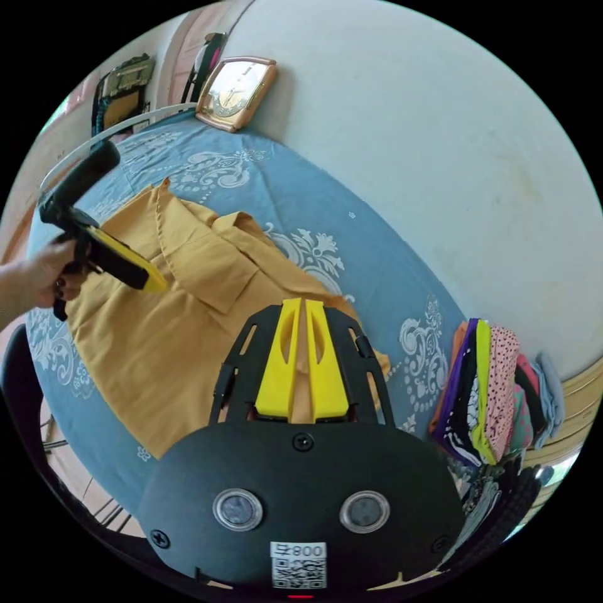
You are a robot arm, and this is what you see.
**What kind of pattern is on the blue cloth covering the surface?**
The blue cloth has white floral and swirling scroll designs.

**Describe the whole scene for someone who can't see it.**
A mustard-yellow garment is spread out on a surface covered with a blue patterned cloth, beside a pale wall. A hand on the left holds a black and yellow device, and a black gripper with yellow fingers is in the foreground. A stack of colorful folded fabrics sits on the right, and a gold-framed object leans against the wall at the back.

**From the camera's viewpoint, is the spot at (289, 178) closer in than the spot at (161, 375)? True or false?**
False

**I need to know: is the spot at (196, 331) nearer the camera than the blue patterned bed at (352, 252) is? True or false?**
True

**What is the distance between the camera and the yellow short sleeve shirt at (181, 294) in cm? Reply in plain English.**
28.6 centimeters or so.

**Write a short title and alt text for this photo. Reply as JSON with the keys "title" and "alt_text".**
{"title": "Mustard Garment on a Blue Cloth", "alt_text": "Fisheye view of a black and yellow gripper over a mustard-yellow garment on a blue patterned cloth, with a stack of folded fabrics to the right."}

